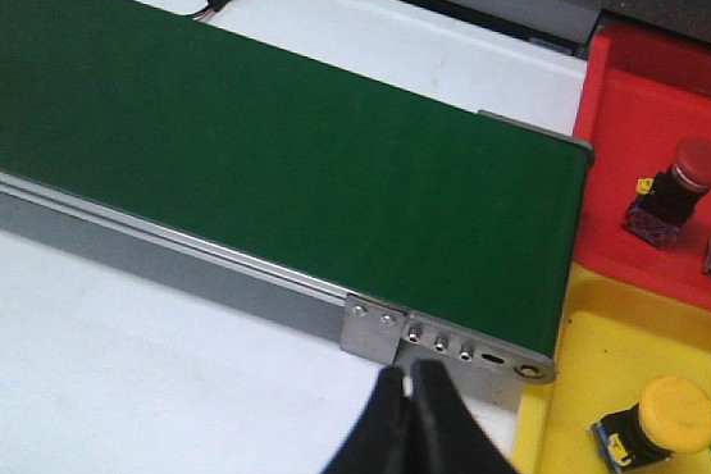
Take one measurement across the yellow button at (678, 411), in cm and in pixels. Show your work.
Physical span ≈ 3.6 cm
Endpoints: (678, 375), (678, 451)
Span in pixels = 451 - 375 = 76 px
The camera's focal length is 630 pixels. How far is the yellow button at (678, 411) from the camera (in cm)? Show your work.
Distance from the camera = focal length × physical span / span in pixels = 630 × 3.6 / 76 = 29.8 cm
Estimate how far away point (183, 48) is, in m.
0.399
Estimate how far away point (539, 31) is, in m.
0.551
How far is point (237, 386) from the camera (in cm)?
35.9
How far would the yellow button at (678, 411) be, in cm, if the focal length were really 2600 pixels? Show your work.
Distance from the camera = focal length × physical span / span in pixels = 2600 × 3.6 / 76 = 123.2 cm
